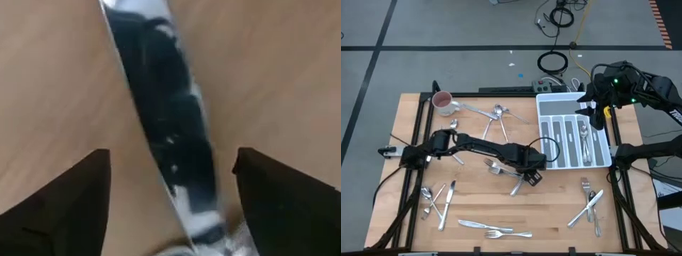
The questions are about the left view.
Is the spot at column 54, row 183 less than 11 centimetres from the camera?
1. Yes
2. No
1.

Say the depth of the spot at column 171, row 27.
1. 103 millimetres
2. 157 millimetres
1.

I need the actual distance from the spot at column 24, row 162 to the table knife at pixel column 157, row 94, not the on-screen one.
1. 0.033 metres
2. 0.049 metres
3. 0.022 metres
2.

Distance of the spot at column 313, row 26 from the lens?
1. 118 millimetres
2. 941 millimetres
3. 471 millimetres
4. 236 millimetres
1.

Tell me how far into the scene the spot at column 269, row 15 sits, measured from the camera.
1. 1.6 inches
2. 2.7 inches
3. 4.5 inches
3.

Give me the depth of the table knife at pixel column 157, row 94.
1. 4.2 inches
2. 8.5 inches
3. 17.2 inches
1.

